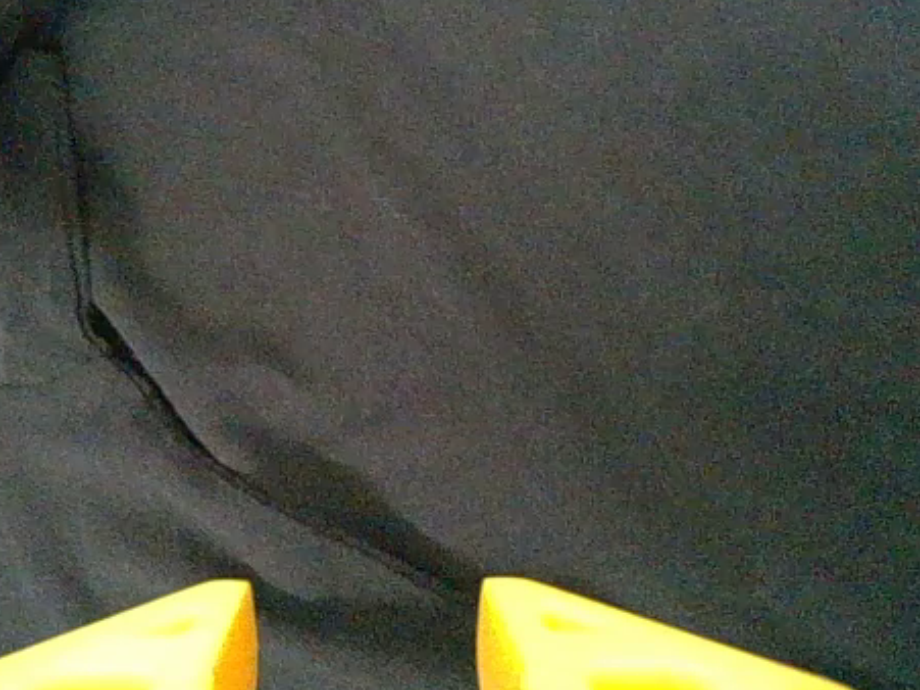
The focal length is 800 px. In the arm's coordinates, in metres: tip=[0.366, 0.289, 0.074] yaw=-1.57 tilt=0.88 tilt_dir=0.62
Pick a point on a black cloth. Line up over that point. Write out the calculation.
Black cloth: pixel (368, 223)
Where the gripper would land: (555, 579)
Offset right in the picture ≈ -0.037 m
Offset up in the picture ≈ 0.072 m
Picture right, in the arm's axes = (cos(yaw), sin(yaw)) = (cos(-1.57), sin(-1.57)) = (0.001, -1.000)
Picture up, in the arm's axes = (-sin(yaw), cos(yaw)) = (1.000, 0.001)
Move = offset right × picture right + offset up × picture up = -0.037 × (0.001, -1.000) + 0.072 × (1.000, 0.001) = (0.072, 0.037) m
Target = tip + move = (0.366, 0.289) + (0.072, 0.037) = (0.438, 0.326) m
Length of the move = √(0.072² + 0.037²) = 0.081 m
Already lined up (within 0.02 m)? 0.081 ≥ 0.02, so no
